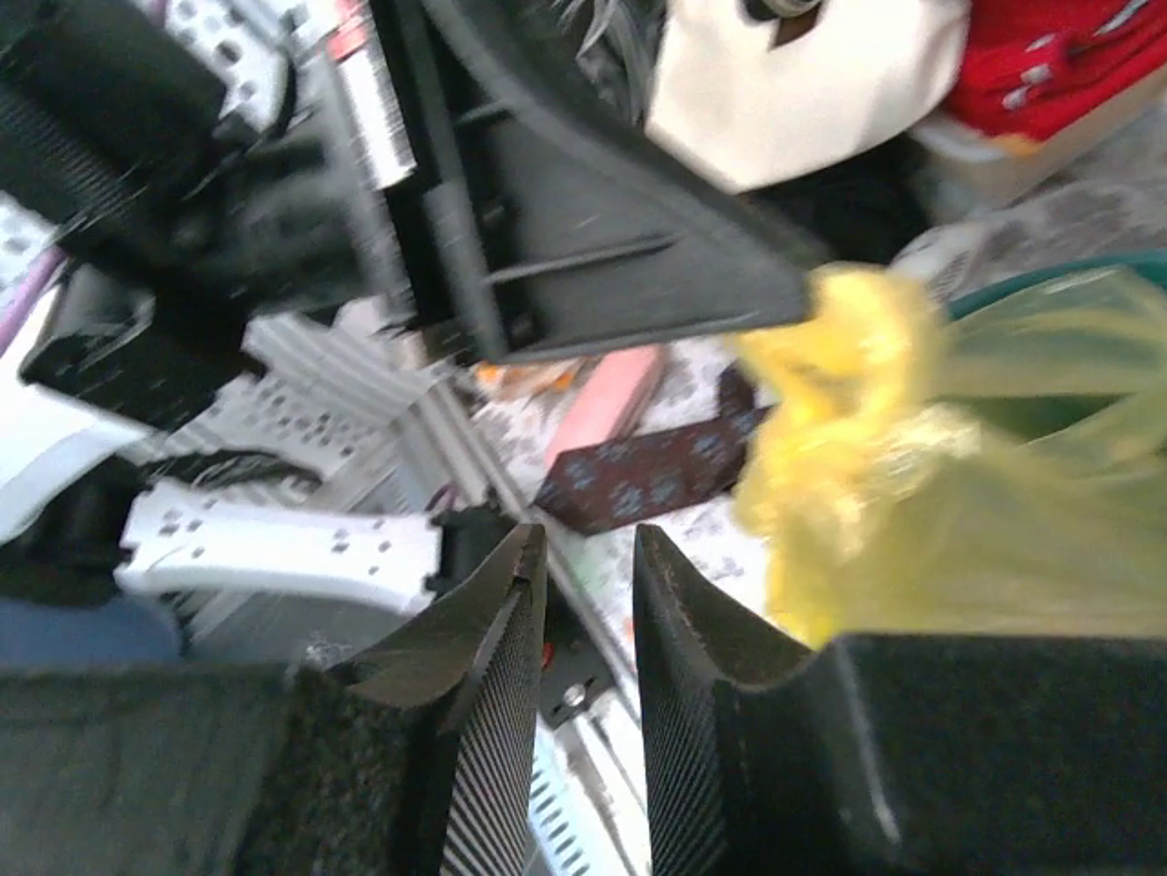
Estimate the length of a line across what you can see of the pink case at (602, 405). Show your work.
Physical size ≈ 6.2 cm
Edges: (581, 392), (634, 425)
Apparent size = sqrt((634 - 581)^2 + (425 - 392)^2) = 62 px
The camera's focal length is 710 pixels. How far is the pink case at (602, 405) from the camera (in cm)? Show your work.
Depth = focal length * physical size / apparent size = 710 * 6.2 / 62 = 71.0 cm
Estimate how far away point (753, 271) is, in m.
0.137
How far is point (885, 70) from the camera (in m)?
0.528
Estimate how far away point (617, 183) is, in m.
0.138
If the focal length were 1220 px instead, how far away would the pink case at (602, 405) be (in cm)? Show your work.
Depth = focal length * physical size / apparent size = 1220 * 6.2 / 62 = 122.0 cm
